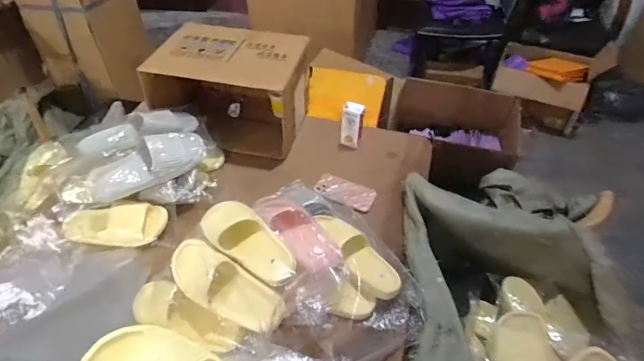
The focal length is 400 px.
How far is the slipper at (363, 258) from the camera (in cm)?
89.7
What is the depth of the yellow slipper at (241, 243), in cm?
79.2
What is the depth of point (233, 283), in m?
0.738
